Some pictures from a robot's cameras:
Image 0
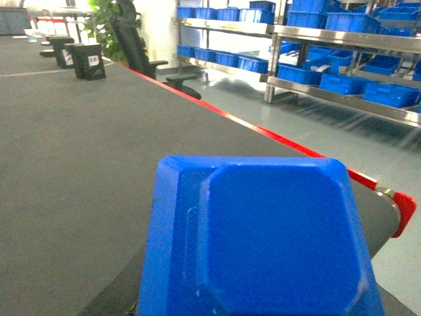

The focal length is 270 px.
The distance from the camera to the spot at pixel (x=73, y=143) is 61.0 centimeters.
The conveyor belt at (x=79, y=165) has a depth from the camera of 52.8 centimeters.
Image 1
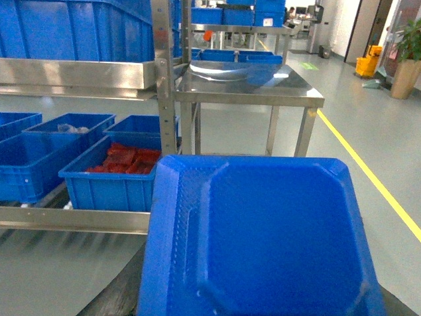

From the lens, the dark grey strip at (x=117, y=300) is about 6.3 centimeters away.
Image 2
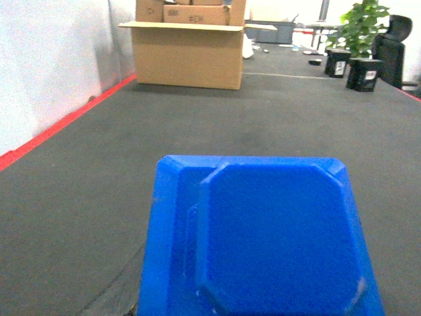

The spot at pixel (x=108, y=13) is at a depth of 106.4 centimeters.
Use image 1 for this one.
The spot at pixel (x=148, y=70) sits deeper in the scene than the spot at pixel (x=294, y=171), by 73.8 centimeters.
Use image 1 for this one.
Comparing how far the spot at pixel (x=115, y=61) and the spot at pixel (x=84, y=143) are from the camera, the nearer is the spot at pixel (x=115, y=61).
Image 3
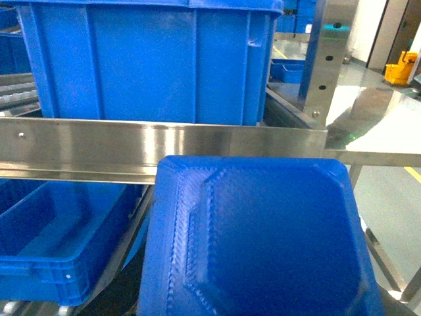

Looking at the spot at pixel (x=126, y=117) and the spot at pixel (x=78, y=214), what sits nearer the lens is the spot at pixel (x=126, y=117).
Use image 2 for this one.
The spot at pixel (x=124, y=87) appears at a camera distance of 113.7 centimeters.
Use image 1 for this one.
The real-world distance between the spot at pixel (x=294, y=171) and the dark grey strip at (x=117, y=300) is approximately 5.3 centimeters.
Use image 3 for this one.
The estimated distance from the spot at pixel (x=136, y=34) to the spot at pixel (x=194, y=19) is 7.5 centimeters.
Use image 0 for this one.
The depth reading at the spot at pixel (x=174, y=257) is 6.1 centimeters.
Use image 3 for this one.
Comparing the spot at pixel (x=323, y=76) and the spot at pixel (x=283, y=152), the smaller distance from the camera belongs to the spot at pixel (x=283, y=152).
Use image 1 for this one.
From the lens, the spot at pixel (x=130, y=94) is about 79.5 centimeters away.
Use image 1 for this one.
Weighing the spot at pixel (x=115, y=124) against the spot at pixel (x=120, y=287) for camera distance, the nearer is the spot at pixel (x=120, y=287).
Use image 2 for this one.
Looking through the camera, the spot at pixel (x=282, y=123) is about 85.4 centimeters away.
